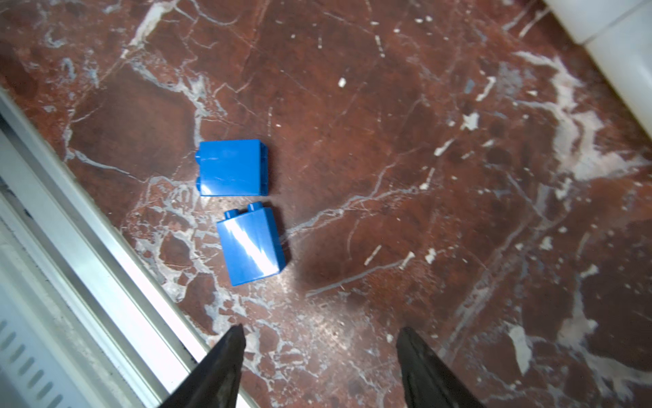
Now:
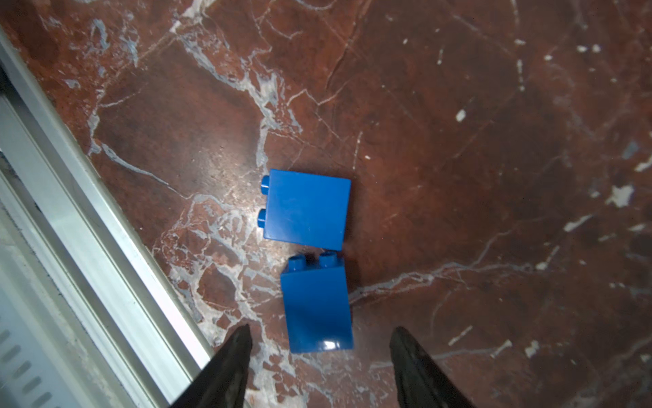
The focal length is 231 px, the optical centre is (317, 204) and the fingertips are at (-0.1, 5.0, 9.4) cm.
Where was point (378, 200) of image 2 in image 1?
[291, 157]
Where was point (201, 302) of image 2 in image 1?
[163, 265]
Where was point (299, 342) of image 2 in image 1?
[237, 275]
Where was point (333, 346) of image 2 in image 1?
[266, 275]
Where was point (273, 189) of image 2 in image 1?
[203, 157]
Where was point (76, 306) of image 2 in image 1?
[60, 288]
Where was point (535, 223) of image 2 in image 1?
[412, 153]
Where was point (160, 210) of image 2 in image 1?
[124, 196]
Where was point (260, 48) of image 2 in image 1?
[188, 58]
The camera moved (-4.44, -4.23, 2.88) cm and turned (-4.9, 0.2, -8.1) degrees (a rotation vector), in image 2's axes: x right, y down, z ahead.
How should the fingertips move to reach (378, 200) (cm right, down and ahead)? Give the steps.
Same point in image 1: (291, 157)
Lens distortion: small
Corrected for the turn = (291, 157) rotated by (4.9, -0.2, 8.1) degrees = (298, 133)
Parallax in x = 298 - 378 = -80 px
Pixels from centre = 298 - 317 = -19 px
Depth = (focal length * move right - pixels from centre * move ahead) / parallax = (231 * (-4.44) - (-19) * 2.88) / (-80) = (-1025.64 - (-54.72)) / (-80) = -970.92 / (-80) = 12.1 cm
Right of the camera = (x - centre x) * depth / focal length = (378 - 317) * 12.1 / 231 = 3.2 cm
Down from the camera = (y - centre y) * depth / focal length = (200 - 204) * 12.1 / 231 = -0.2 cm
Offset = (right, down, depth) - fingertips = (3.2, -0.2, 12.1) - (-0.1, 5.0, 9.4) = (3.3, -5.2, 2.7) cm
Between the fingers? no
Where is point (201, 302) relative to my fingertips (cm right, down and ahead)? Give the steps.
Same point in image 1: (163, 265)
Lens distortion: small
Corrected for the turn = (163, 265) rotated by (4.9, -0.2, 8.1) degrees = (159, 223)
Parallax in y = 223 - 302 = -79 px
Pixels from centre = 223 - 204 = 19 px
Depth = (focal length * move down - pixels from centre * move ahead) / parallax = (231 * (-4.23) - 19 * 2.88) / (-79) = (-977.13 - 54.72) / (-79) = -1031.85 / (-79) = 13.1 cm
Right of the camera ~ -6.7 cm
Down from the camera ~ 5.1 cm
Offset = (right, down, depth) - fingertips = (-6.7, 5.1, 13.1) - (-0.1, 5.0, 9.4) = (-6.6, 0.1, 3.7) cm
Between the fingers? no
